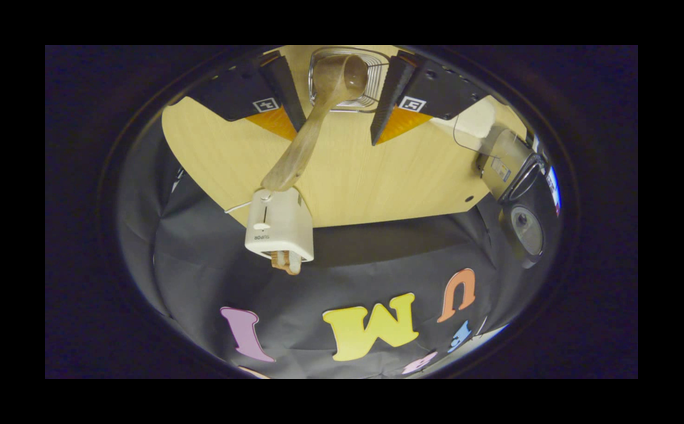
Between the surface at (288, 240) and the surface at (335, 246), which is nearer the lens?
surface at (288, 240)
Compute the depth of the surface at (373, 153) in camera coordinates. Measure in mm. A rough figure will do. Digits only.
288
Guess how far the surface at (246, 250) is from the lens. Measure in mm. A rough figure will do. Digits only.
439
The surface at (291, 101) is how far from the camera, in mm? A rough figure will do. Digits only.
80
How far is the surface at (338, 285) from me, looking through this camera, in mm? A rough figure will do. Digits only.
415
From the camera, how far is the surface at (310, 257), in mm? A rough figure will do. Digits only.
365
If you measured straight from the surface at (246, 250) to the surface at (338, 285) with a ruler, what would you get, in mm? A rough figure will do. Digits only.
344
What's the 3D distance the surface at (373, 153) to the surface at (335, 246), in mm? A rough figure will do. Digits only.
375
